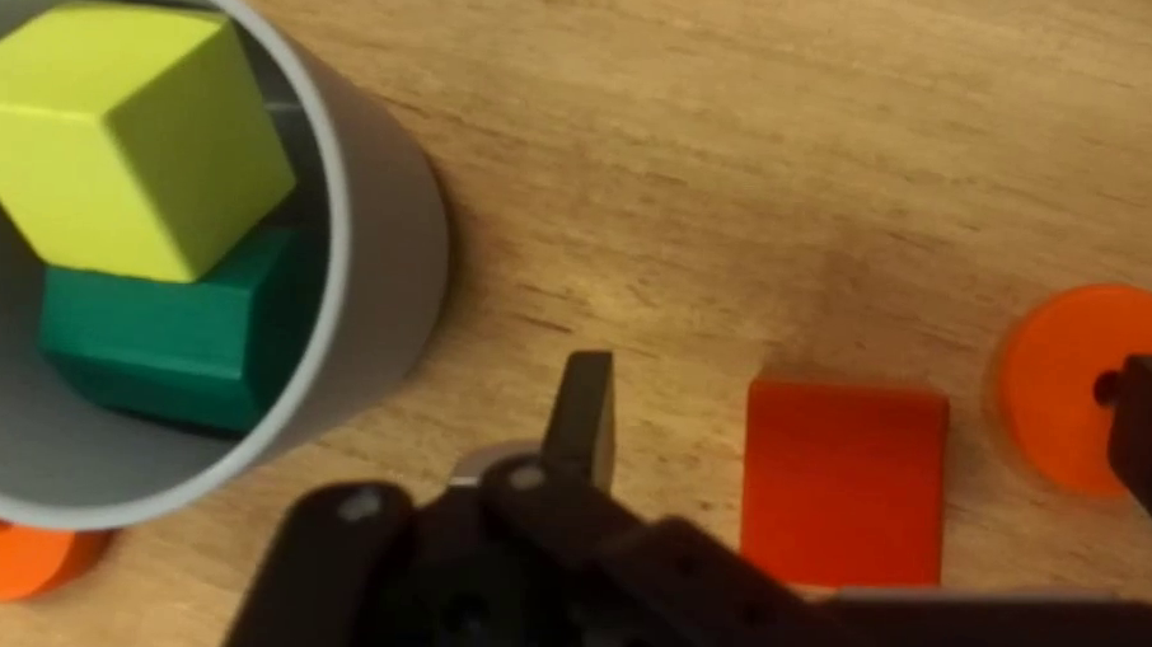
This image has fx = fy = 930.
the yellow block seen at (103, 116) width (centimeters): 4.4
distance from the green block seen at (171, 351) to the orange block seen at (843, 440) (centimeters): 11.2
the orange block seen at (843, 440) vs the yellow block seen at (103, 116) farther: orange block
